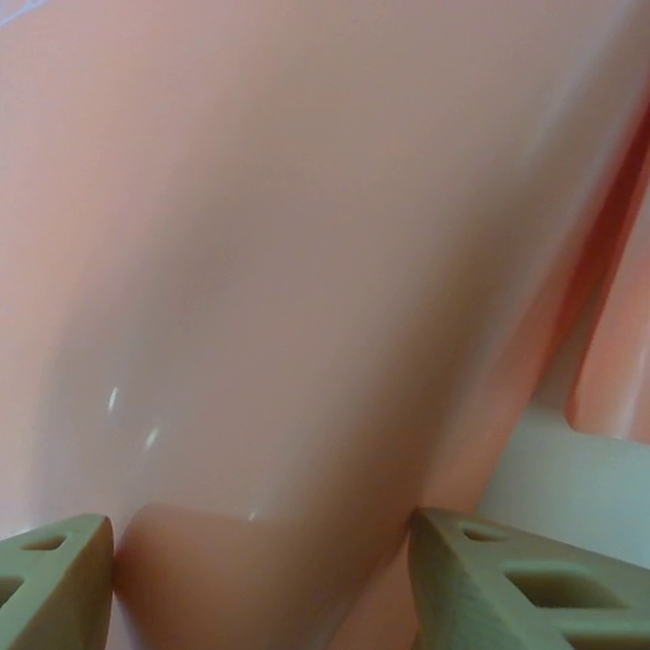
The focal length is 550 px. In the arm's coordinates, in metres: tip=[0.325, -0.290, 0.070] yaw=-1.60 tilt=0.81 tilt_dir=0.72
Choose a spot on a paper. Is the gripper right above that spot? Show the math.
Paper: at (234, 324)
Going straight down, the gripper lands at: (260, 534)
Gap right in the image ≈ 0.005 m, ignoring height (the point only appears left of the landing spot because of the viewpoint)
Gap up in the image ≈ 0.034 m
Image right, in the arm's axes = (cos(yaw), sin(yaw)) = (cos(-1.60), sin(-1.60)) = (-0.029, -1.000)
Image up, in the arm's axes = (-sin(yaw), cos(yaw)) = (1.000, -0.029)
Move = gap right × image right + gap up × image up = 0.005 × (-0.029, -1.000) + 0.034 × (1.000, -0.029) = (0.034, -0.006) m
New position = tip + move = (0.325, -0.290) + (0.034, -0.006) = (0.359, -0.296) m
Length of the move = √(0.034² + (-0.006)²) = 0.035 m
Lined up (within 0.02 m)? 0.035 ≥ 0.02, so no
